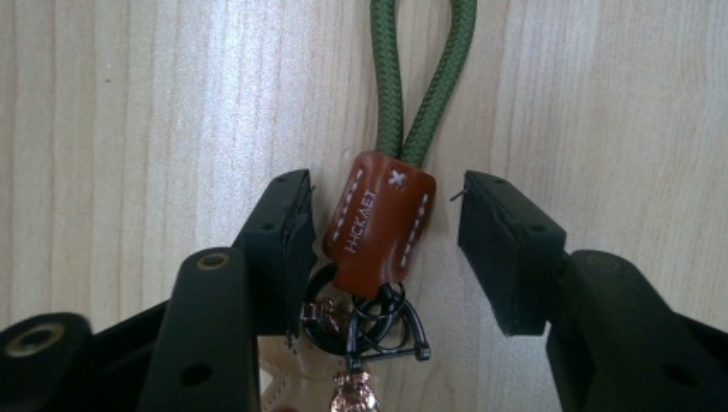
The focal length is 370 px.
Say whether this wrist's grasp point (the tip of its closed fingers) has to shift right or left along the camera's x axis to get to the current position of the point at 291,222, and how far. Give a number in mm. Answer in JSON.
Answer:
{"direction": "left", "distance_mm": 20}

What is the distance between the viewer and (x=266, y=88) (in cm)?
11.1

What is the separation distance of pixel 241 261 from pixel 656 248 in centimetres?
13.1

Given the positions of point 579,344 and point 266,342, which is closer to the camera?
point 579,344

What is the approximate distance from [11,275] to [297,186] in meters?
0.093

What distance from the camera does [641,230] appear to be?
0.122 metres

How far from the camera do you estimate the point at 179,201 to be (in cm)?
11.1

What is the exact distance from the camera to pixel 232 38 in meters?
0.109

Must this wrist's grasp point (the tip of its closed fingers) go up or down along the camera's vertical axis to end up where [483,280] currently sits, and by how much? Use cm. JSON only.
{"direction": "down", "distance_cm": 2.3}

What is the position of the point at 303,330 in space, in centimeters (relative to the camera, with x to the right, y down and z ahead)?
(-1.8, 3.7, 11.2)

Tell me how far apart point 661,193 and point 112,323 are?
179 millimetres

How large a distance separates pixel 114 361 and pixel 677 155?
161 millimetres

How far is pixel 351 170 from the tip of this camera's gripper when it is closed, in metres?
0.012

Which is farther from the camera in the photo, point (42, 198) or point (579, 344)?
point (42, 198)

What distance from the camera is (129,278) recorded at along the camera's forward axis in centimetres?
11.2

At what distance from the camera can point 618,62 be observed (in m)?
0.117

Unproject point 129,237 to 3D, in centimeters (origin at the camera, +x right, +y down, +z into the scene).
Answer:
(-7.0, 0.9, 11.1)

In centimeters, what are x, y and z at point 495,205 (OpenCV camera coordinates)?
(3.0, 0.0, 8.5)

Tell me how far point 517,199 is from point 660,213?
7.2 cm

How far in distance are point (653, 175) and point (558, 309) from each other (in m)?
0.080

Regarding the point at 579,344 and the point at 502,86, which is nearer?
the point at 579,344

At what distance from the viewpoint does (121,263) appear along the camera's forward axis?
0.365 feet

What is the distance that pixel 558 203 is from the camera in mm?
119

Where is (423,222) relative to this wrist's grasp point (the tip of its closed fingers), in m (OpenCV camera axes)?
(0.013, 0.009, 0.001)

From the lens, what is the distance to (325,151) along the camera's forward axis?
113 millimetres
